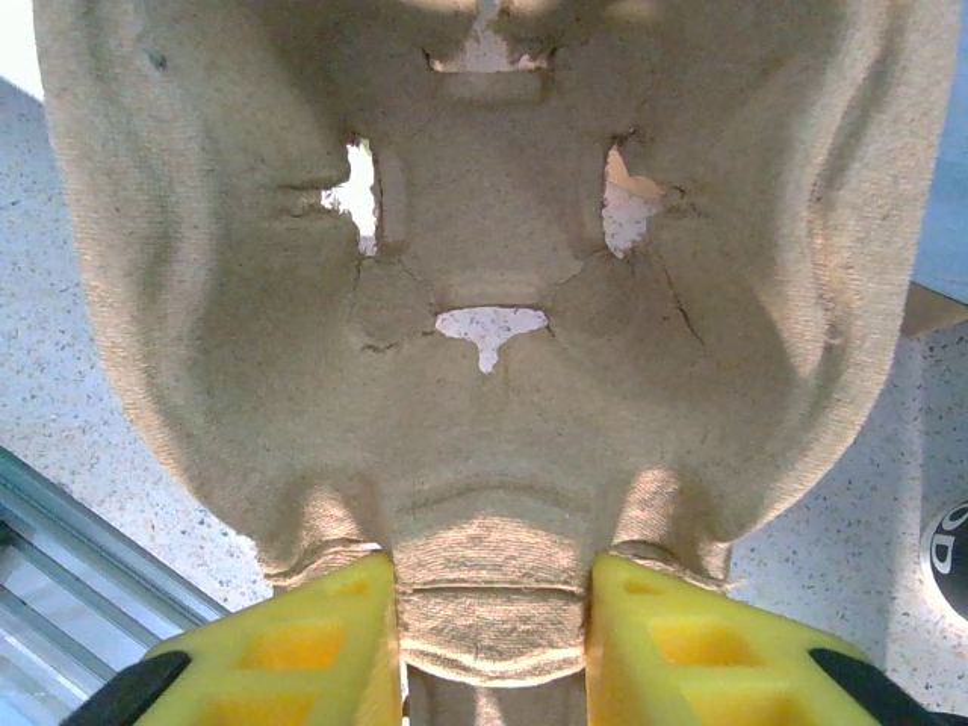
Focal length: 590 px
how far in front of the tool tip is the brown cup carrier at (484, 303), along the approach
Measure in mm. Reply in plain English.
In the gripper's forward direction, the gap from the tips to the brown cup carrier at (484, 303) measures 36 mm.
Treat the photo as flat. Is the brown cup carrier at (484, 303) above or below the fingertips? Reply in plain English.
In the photo, the brown cup carrier at (484, 303) is above the fingertips.
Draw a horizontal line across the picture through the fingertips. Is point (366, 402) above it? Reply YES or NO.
YES.
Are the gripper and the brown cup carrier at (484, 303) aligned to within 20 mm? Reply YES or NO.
NO.
